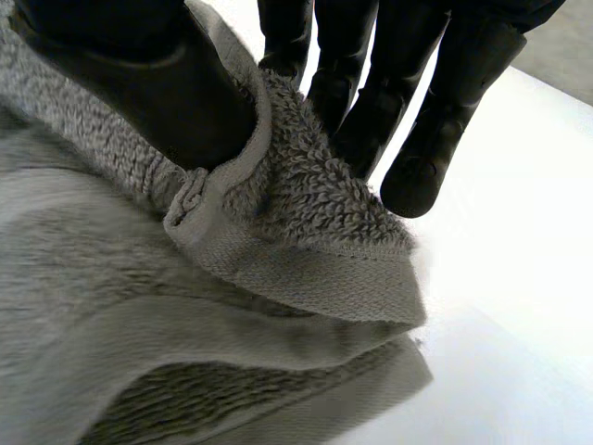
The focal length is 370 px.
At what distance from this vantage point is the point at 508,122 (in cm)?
43.8

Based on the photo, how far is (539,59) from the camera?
0.557 meters

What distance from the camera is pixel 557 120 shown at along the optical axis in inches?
18.50

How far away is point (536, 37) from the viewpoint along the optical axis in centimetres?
54.7

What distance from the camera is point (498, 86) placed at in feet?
1.653
